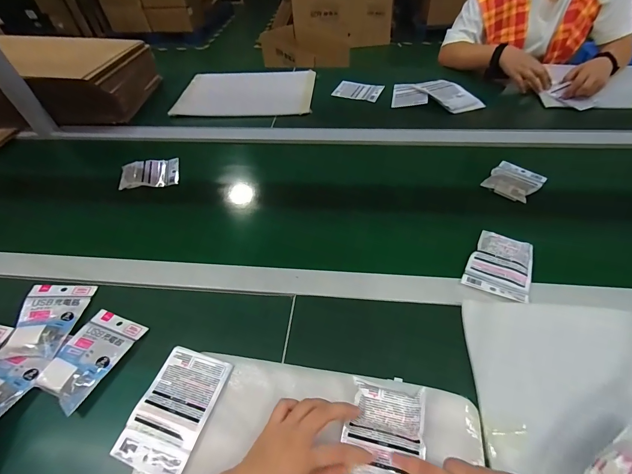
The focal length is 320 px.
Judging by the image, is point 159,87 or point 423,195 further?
point 159,87

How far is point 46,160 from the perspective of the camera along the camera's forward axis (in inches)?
34.76

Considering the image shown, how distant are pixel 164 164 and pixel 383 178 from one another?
559 millimetres

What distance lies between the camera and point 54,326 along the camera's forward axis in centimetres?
50.2

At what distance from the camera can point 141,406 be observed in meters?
0.429

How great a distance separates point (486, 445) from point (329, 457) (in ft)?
0.619

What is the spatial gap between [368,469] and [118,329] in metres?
0.413

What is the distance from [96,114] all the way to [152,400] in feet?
2.751

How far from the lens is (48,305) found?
53.5 cm

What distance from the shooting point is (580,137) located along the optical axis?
2.741 ft

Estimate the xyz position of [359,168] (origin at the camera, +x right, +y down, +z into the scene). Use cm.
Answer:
(12.0, -18.6, 87.5)

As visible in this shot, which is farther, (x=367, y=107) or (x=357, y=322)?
(x=367, y=107)

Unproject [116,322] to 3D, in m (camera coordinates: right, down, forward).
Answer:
(-0.318, 0.137, 0.521)

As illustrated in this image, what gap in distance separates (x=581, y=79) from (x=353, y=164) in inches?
24.87

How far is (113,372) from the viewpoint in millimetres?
471

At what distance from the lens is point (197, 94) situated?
3.220 ft

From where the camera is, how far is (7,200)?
0.829 m

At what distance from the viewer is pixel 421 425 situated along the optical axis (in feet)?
1.248

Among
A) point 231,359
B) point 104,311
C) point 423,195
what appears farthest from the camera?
point 423,195

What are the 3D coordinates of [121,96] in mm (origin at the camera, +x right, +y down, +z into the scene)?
(-535, -389, 906)

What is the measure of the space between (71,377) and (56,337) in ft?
0.295

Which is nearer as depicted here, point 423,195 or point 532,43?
point 423,195

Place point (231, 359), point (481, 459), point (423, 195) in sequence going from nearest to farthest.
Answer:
point (481, 459) < point (231, 359) < point (423, 195)
